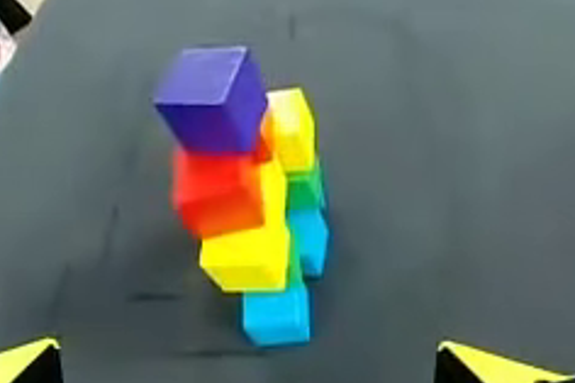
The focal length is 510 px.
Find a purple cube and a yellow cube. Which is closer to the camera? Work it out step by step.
Purple cube: at (213, 89), depth ≈ 18.6 cm
Yellow cube: at (288, 120), depth ≈ 24.6 cm
Compare the depths: 18.6 < 24.6
Closer: purple cube
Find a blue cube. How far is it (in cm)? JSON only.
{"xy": [310, 230], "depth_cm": 28.0}
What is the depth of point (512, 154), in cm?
29.2
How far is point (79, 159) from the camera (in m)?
0.413
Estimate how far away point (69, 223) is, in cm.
37.4
